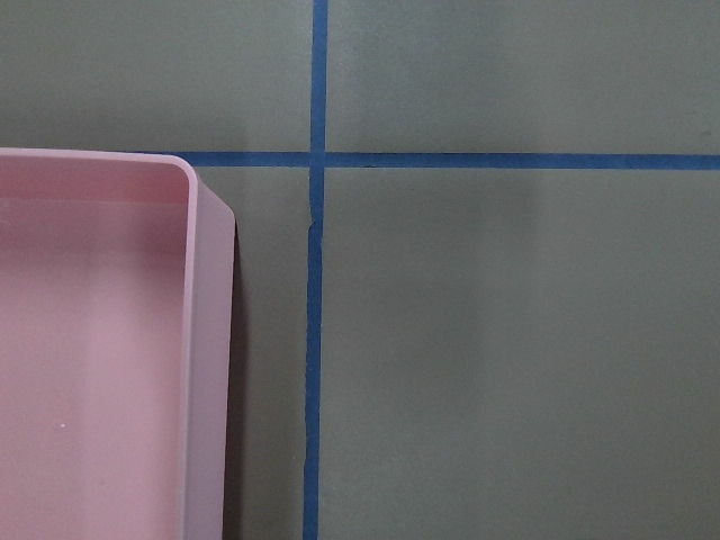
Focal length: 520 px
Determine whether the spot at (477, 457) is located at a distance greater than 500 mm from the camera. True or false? false
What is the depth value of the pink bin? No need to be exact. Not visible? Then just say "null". roughly 355 mm
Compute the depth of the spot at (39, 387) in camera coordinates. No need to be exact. roughly 355 mm
